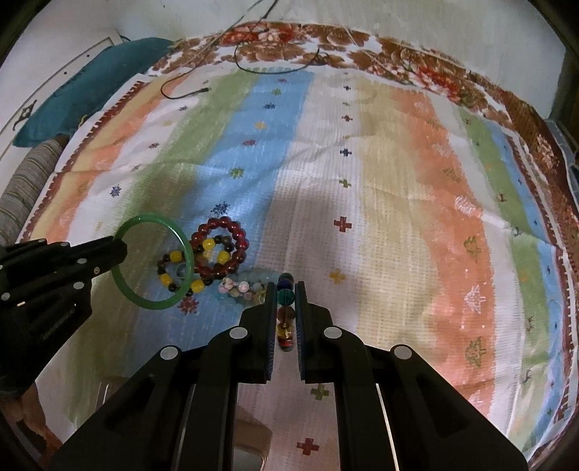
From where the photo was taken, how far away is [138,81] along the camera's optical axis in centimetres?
49.2

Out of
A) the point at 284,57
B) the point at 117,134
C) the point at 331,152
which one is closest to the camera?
the point at 331,152

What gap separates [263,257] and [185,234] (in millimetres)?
98

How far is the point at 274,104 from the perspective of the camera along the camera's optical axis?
36.3 centimetres

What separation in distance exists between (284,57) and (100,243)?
649 mm

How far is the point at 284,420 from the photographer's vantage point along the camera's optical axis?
0.149 metres

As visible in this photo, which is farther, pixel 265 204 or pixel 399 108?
pixel 399 108

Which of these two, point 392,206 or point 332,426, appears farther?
point 392,206

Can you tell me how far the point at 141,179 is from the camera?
0.276 meters

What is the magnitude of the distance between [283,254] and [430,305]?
0.554 feet

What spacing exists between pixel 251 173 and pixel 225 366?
252mm

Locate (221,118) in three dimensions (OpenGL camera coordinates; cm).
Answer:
(-12.0, 20.5, -34.5)

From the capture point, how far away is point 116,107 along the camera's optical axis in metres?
0.434

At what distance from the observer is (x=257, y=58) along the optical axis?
1.626 ft

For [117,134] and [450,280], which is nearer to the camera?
[450,280]

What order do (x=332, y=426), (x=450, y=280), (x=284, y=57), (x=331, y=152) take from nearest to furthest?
1. (x=332, y=426)
2. (x=450, y=280)
3. (x=331, y=152)
4. (x=284, y=57)

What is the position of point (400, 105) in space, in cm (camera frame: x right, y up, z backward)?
(23.7, 28.0, -38.0)

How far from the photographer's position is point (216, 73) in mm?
451

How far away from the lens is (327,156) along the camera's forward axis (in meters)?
0.289

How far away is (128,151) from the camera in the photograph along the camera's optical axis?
0.320 m

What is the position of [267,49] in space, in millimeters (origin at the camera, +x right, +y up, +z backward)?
(-66, 574, -517)

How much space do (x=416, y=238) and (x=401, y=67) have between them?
0.582 meters

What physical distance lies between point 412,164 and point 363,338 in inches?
10.02
